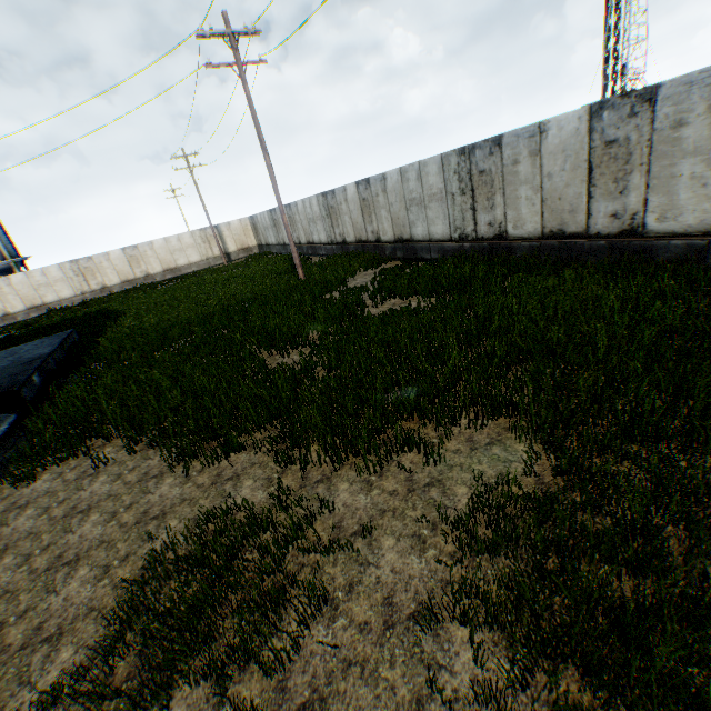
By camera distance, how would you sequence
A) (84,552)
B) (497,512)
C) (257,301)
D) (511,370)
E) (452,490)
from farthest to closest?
(257,301) > (511,370) > (84,552) > (452,490) > (497,512)

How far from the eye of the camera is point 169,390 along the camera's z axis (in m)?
8.10

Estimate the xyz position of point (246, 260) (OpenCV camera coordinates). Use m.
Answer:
(-10.10, -8.77, 32.81)

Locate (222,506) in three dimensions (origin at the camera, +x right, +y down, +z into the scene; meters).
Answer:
(-1.72, 1.95, 4.61)

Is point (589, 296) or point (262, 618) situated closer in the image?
point (262, 618)

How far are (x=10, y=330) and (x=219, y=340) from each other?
25334mm

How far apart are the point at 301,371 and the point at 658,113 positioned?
8.85m

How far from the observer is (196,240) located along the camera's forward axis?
34875 mm

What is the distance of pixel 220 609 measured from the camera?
336 cm

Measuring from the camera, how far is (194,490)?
197 inches

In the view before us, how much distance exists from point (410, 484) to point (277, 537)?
1.59 metres

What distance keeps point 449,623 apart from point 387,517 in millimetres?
1181

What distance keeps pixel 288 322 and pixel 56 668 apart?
7.97 meters

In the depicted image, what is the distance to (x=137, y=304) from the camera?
20.6 meters

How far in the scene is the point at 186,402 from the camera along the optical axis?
6.80 m

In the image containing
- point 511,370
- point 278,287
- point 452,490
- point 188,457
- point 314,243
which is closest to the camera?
point 452,490

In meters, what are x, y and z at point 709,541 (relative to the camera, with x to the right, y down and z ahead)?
(2.67, 1.40, 2.68)

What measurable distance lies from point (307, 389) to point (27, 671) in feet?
14.6

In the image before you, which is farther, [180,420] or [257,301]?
[257,301]

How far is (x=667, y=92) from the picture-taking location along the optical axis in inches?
271

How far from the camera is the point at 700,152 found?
22.4ft

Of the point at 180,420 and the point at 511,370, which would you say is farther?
the point at 180,420

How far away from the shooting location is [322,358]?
7.61 metres
